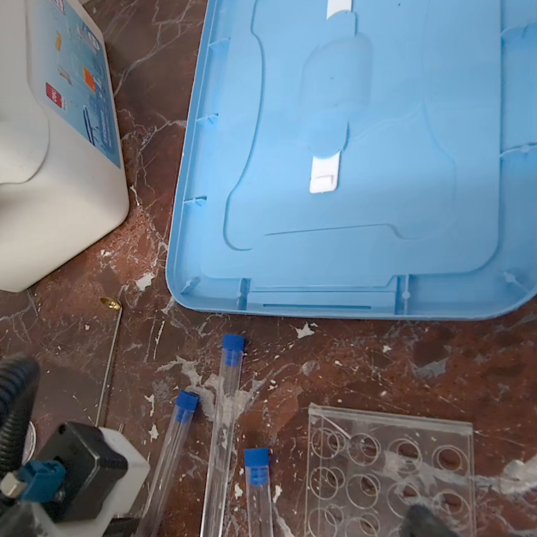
If you slide a sheet of paper up over the printed photo from its bottom edge, which of the outer tube @ column 173, row 461 or the thin rod @ column 109, row 367 gets hidden first? the outer tube
Once the photo is flipped left to right, which side of the frame holds the outer tube @ column 173, row 461, left or right? right
To push the outer tube @ column 173, row 461 aside, should the gripper travel along the right or left part of the frame? left
Seen through the back of a slide of this image, which side holds the thin rod @ column 109, row 367, right or left? right
If the thin rod @ column 109, row 367 switched sides relative to the gripper, would it end up on the camera's right? yes
Ranking the objects by how close they appear to the image's bottom edge, closest first, does the thin rod @ column 109, row 367 rank above the outer tube @ column 173, row 461? no
